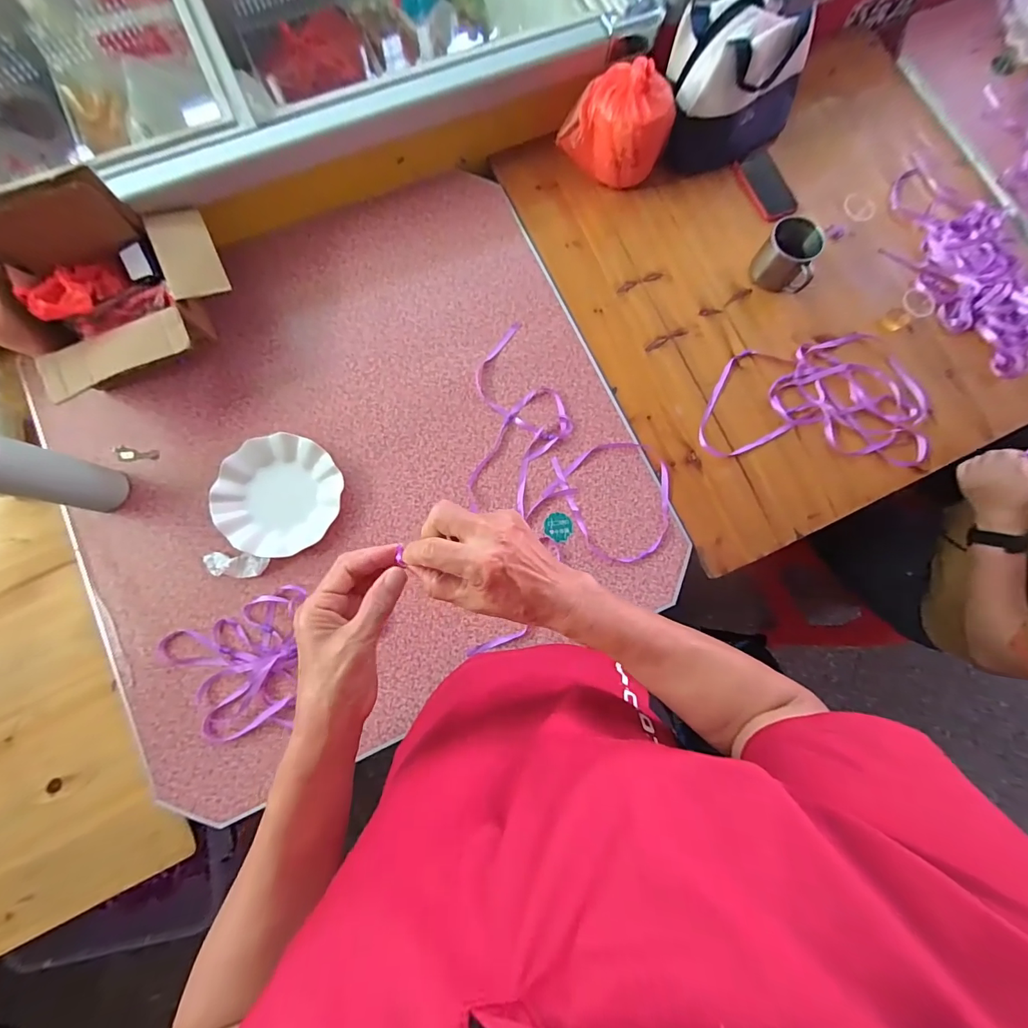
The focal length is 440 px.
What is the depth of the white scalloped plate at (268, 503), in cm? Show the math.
Endpoints: (209, 495), (342, 495)
Physical size ≈ 20.0 cm
Size in the image = 342 − 209 = 133 px
Depth = focal length × physical size ÷ size in the image = 440 × 20.0 ÷ 133 = 66.2 cm
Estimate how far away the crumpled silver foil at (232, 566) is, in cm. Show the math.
Endpoints: (202, 560), (267, 567)
Physical size ≈ 9.7 cm
Size in the image = √((267 − 202)² + (567 − 560)²) = 65 px
Depth = focal length × physical size ÷ size in the image = 440 × 9.7 ÷ 65 = 65.7 cm
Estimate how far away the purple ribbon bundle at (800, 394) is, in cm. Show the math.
Endpoints: (707, 400), (931, 412)
Physical size ≈ 37.2 cm
Size in the image = √((931 − 707)² + (412 − 400)²) = 224 px
Depth = focal length × physical size ÷ size in the image = 440 × 37.2 ÷ 224 = 73.1 cm
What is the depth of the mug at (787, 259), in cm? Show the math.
Endpoints: (813, 221), (767, 291)
Physical size ≈ 14.0 cm
Size in the image = √((813 − 767)² + (291 − 221)²) = 84 px
Depth = focal length × physical size ÷ size in the image = 440 × 14.0 ÷ 84 = 73.3 cm
